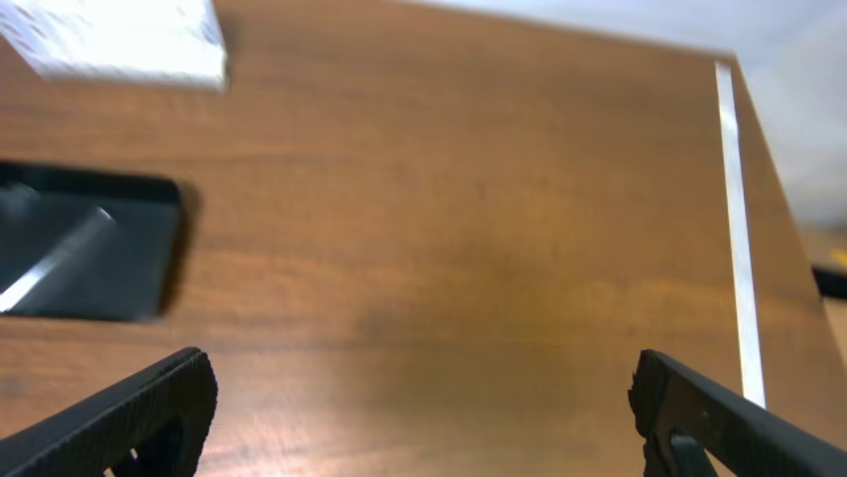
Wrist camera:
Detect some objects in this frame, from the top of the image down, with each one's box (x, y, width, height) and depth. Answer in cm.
white plastic container: [0, 0, 226, 89], 41.8 cm
black plastic tray: [0, 162, 183, 159], 38.0 cm

